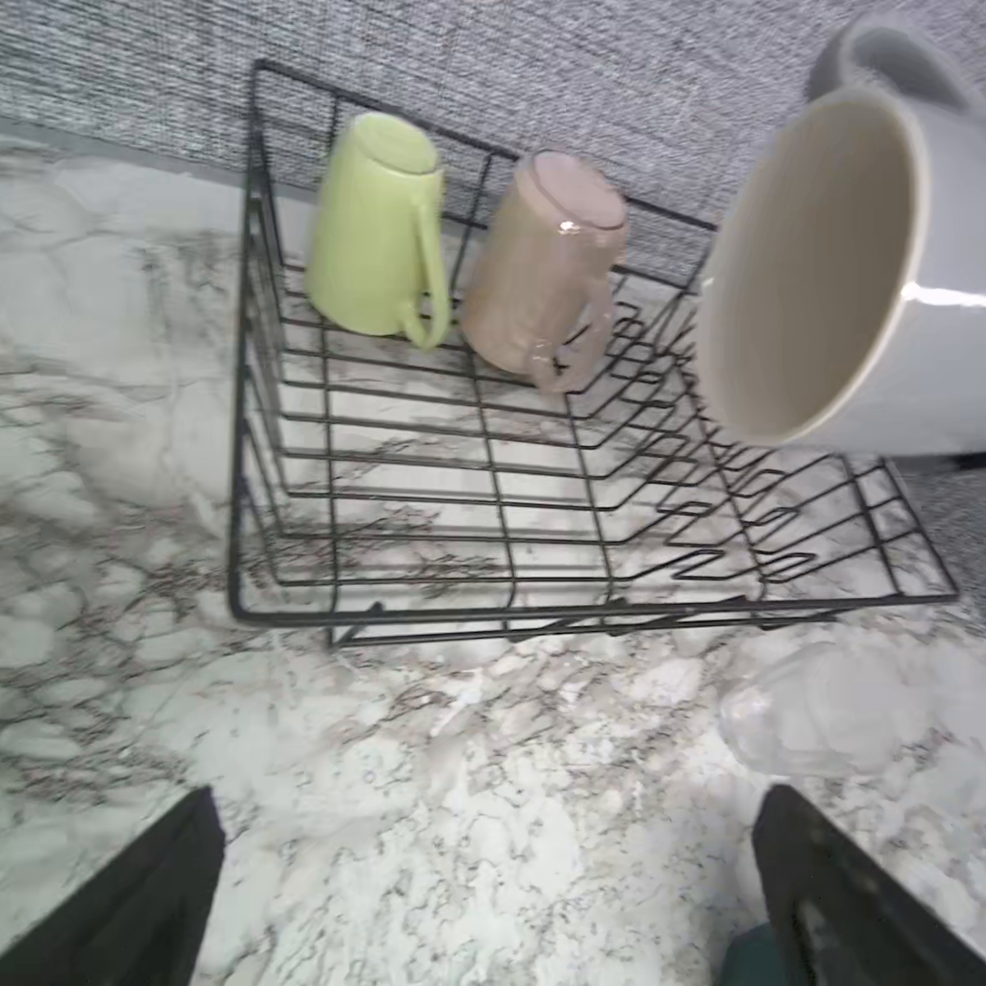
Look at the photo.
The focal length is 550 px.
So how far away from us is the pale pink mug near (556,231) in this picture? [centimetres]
33.7 centimetres

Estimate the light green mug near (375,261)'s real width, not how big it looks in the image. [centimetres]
7.6 centimetres

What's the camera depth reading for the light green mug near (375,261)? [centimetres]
34.1 centimetres

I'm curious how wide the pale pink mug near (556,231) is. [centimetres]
8.9 centimetres

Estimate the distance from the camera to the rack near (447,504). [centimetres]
36.9 centimetres

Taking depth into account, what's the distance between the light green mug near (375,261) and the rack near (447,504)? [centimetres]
15.0 centimetres

